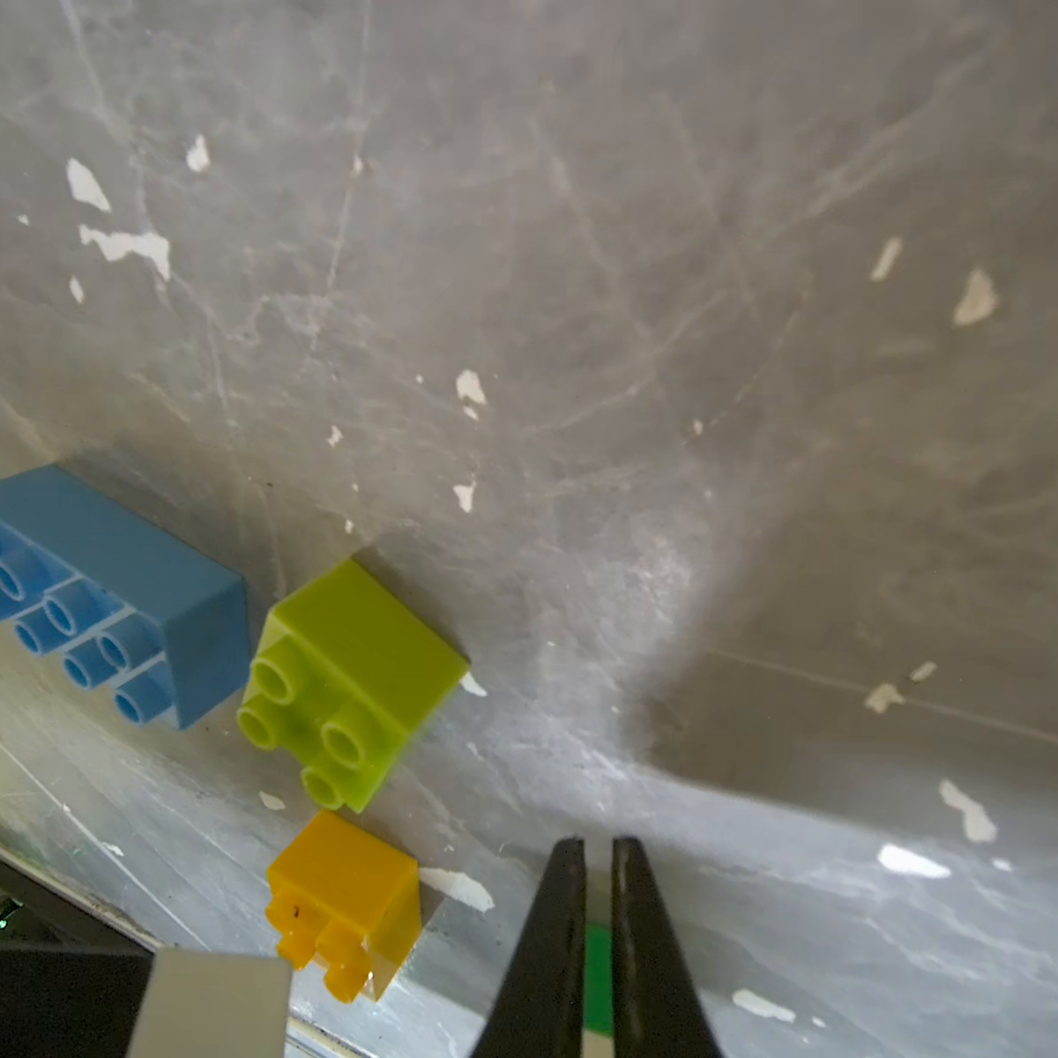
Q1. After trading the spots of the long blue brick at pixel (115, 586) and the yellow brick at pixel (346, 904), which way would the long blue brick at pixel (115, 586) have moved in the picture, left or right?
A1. right

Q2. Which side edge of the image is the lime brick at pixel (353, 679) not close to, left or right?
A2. right

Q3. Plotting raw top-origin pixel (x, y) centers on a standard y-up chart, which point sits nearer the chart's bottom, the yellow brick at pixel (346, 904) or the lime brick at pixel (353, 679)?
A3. the lime brick

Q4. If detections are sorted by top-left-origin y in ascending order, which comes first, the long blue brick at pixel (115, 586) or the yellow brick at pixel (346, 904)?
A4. the long blue brick

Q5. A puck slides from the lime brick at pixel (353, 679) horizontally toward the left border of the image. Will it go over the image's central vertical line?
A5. no

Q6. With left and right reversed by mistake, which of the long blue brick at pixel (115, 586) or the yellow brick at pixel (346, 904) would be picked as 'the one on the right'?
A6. the long blue brick

